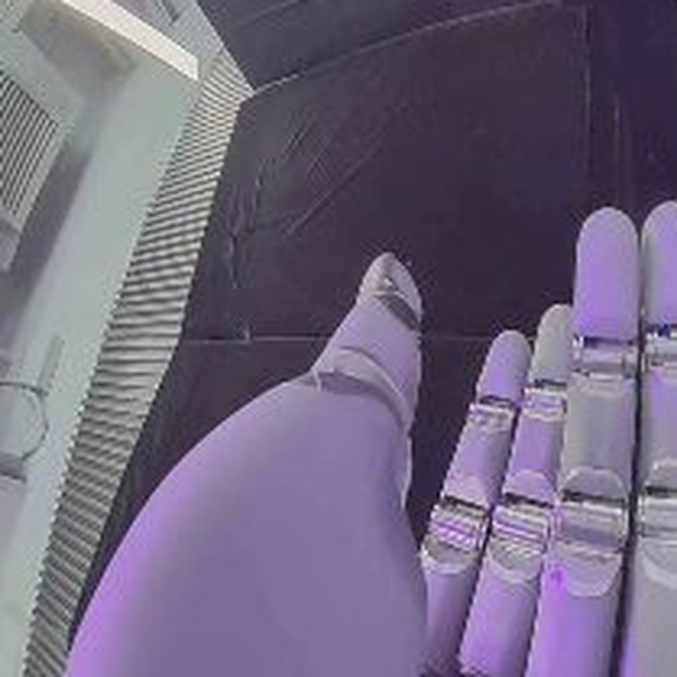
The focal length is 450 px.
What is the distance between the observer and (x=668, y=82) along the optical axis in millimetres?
691

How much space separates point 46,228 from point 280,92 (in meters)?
1.35

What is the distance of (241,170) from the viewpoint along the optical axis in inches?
52.25

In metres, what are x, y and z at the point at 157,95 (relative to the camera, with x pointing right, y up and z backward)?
(-0.875, 0.960, -1.958)

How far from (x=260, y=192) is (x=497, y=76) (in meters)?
0.67

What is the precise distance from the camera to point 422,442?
2.286ft

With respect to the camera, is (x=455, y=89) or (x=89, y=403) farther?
(x=89, y=403)

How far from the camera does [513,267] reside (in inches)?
28.80

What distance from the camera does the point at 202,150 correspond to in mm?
1539

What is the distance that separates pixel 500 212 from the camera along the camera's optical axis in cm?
78.5

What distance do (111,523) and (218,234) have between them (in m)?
0.71

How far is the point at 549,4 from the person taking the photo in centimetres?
93.6

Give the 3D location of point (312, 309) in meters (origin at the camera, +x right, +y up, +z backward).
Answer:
(-0.056, 0.050, -0.946)

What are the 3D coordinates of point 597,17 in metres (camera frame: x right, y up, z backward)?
(0.587, 0.631, -0.843)

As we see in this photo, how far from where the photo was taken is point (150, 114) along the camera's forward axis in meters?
1.91

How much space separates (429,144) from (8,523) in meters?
1.85

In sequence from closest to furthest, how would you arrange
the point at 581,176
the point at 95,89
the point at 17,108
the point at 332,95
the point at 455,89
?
the point at 581,176 → the point at 455,89 → the point at 332,95 → the point at 17,108 → the point at 95,89

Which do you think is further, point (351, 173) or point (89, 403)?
point (89, 403)

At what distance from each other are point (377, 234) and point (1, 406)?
1.85 metres

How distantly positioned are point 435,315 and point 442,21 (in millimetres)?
764

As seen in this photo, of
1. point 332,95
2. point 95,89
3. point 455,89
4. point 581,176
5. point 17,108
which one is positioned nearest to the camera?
point 581,176

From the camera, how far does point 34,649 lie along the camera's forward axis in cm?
109.9

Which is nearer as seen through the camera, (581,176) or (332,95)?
(581,176)
